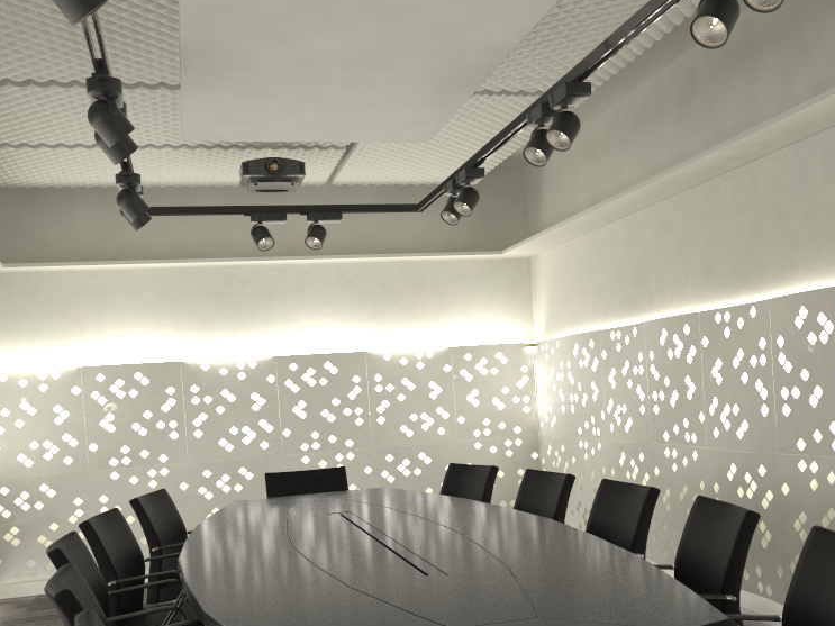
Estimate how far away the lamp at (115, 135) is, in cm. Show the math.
Edges: (93, 102), (131, 154)
Actual span ≈ 20.0 cm
Apparent span = √((131 - 93)² + (154 - 102)²) = 64 px
Focal length ≈ 1000 px
Depth = focal length · actual span / apparent span = 1000 · 20.0 / 64 = 312.5 cm
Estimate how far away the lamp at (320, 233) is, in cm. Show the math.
Edges: (319, 211), (319, 250)
Actual span ≈ 19.7 cm
Apparent span = 250 - 211 = 39 px
Depth = focal length · actual span / apparent span = 1000 · 19.7 / 39 = 505.1 cm
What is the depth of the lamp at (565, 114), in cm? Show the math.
Edges: (578, 80), (555, 149)
Actual span ≈ 23.5 cm
Apparent span = √((578 - 555)² + (149 - 80)²) = 73 px
Depth = focal length · actual span / apparent span = 1000 · 23.5 / 73 = 321.9 cm
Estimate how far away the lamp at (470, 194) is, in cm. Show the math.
Edges: (478, 166), (461, 216)
Actual span ≈ 23.3 cm
Apparent span = √((478 - 461)² + (216 - 166)²) = 53 px
Depth = focal length · actual span / apparent span = 1000 · 23.3 / 53 = 439.6 cm
